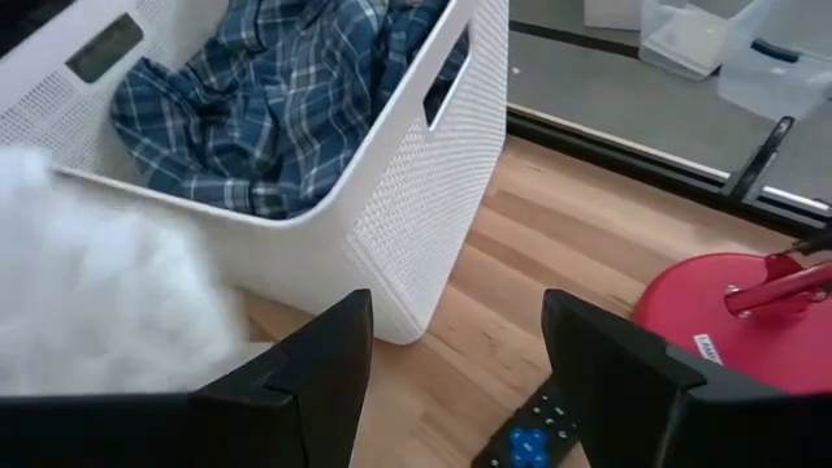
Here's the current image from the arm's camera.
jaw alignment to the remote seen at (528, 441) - 58 millimetres to the right, 174 millimetres down
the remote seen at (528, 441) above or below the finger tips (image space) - below
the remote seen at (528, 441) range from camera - 284 millimetres
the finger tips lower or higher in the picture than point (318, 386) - higher
